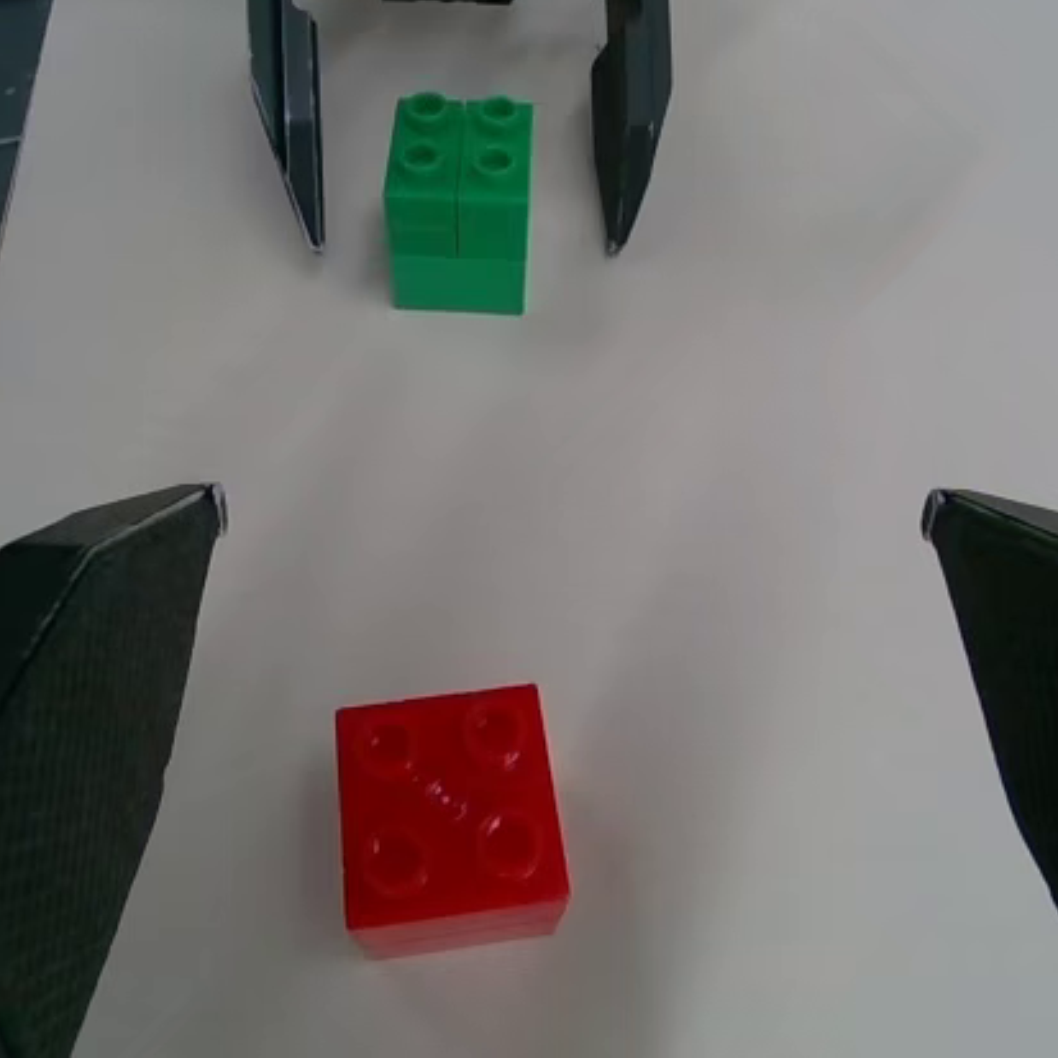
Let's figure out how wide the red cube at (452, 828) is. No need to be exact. 1 inch
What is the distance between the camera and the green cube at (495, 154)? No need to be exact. 8 inches
